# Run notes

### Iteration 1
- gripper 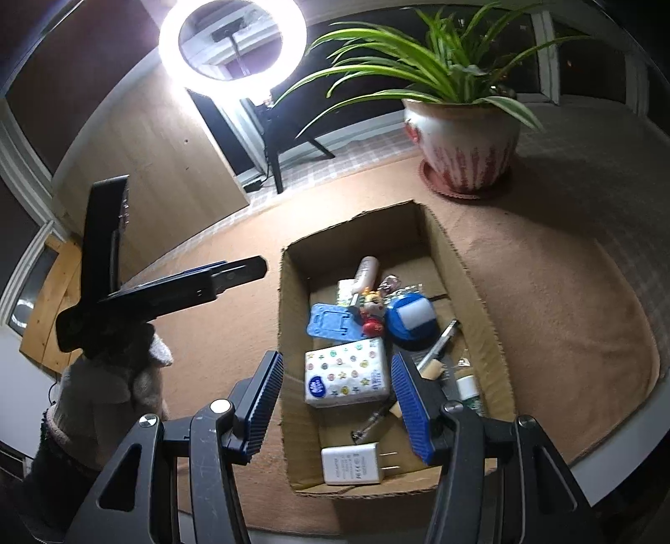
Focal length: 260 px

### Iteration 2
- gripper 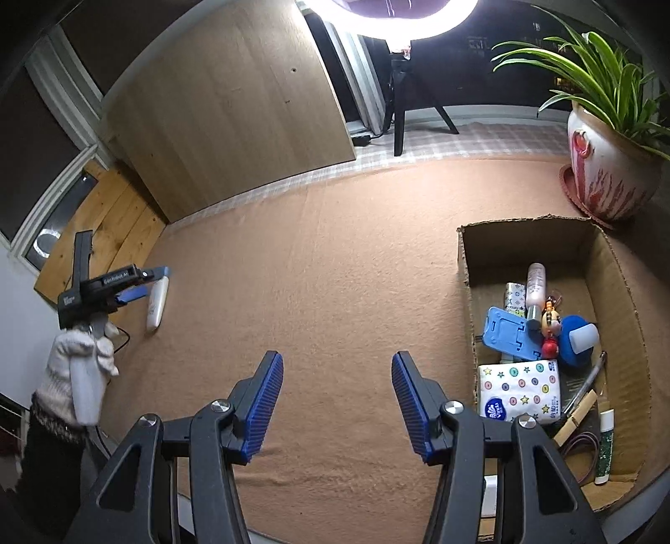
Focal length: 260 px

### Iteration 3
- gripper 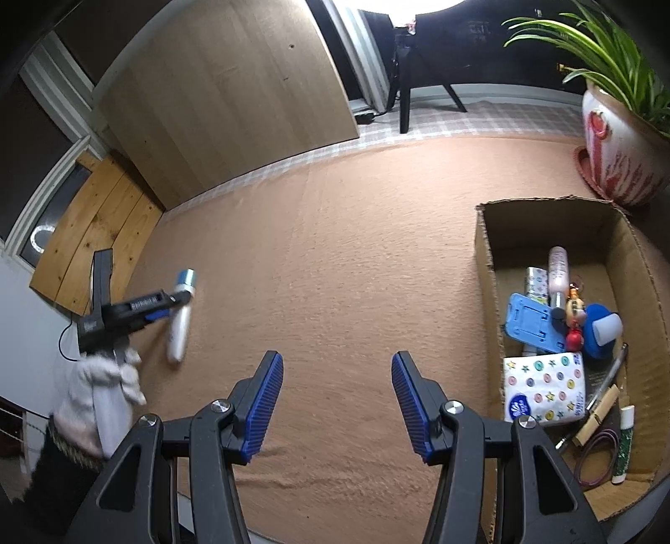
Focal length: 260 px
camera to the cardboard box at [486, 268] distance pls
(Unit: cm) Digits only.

17.3

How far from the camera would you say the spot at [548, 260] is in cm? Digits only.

17.9

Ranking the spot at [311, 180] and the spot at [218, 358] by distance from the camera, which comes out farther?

spot at [311, 180]

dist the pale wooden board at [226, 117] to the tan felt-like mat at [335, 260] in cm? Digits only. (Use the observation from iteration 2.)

38.2

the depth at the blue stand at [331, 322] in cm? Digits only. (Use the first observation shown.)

26.3

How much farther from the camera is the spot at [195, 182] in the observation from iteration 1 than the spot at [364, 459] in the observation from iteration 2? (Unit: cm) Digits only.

28.4

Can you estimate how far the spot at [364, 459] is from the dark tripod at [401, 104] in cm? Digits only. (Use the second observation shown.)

50.1

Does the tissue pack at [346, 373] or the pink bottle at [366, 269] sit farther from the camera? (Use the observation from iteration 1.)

pink bottle

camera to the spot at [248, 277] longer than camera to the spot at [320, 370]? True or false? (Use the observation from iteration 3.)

true

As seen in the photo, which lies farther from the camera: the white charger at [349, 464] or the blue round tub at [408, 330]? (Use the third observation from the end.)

blue round tub

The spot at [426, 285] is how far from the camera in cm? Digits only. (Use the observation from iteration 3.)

23.7

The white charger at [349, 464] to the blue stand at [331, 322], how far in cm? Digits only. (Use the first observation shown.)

14.0

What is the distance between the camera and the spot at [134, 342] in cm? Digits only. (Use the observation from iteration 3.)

38.5

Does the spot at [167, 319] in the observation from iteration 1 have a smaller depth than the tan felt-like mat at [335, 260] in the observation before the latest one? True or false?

false

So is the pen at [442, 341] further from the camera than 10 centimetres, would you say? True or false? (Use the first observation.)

true

